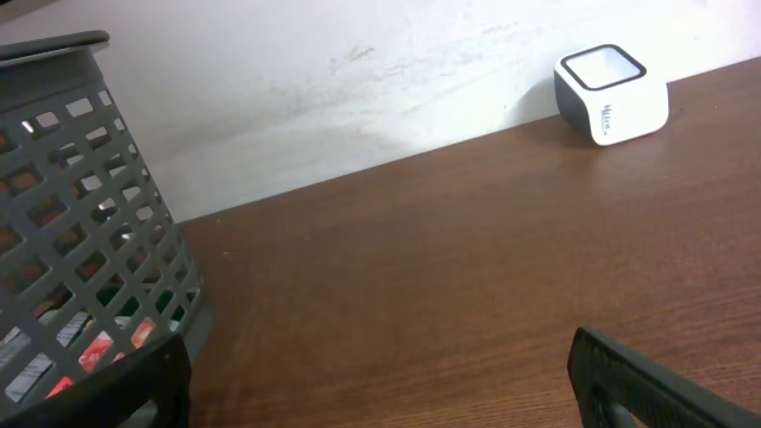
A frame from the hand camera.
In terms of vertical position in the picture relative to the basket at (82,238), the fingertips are further down.
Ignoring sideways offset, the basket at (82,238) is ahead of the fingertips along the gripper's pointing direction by 16.9 cm.
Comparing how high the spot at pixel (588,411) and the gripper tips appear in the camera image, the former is lower.
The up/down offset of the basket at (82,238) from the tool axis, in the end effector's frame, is 6.4 cm down.
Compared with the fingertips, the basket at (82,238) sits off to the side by 21.5 cm left.
